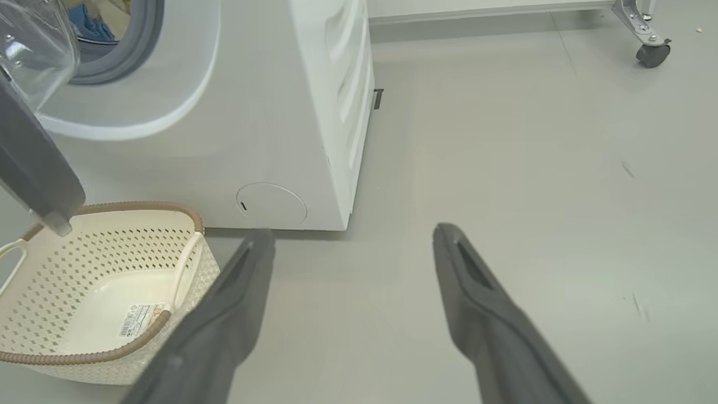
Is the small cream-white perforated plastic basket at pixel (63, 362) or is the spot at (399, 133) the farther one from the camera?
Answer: The spot at (399, 133)
